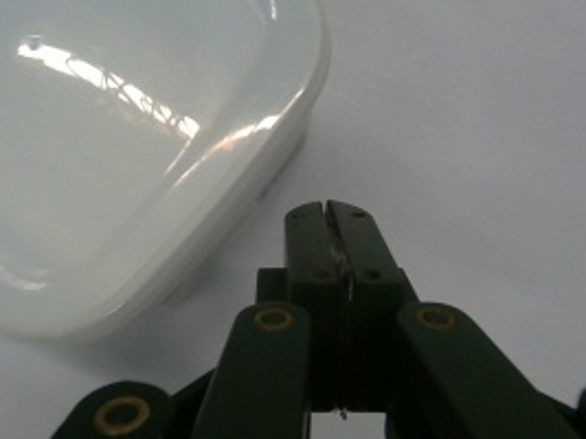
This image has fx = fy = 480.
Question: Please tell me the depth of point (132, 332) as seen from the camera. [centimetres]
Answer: 16.5

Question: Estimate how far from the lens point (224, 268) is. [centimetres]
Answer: 16.9

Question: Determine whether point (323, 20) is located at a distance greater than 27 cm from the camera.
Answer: no

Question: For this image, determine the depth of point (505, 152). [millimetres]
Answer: 174

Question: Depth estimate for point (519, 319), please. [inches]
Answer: 6.5

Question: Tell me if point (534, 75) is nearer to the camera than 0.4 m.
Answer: yes

